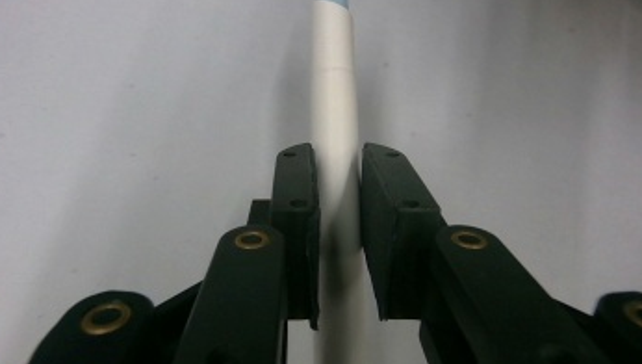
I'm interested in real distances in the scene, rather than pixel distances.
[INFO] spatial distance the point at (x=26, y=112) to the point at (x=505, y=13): 185 mm.
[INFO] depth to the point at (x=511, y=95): 152 mm.
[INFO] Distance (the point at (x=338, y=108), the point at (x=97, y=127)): 92 mm.
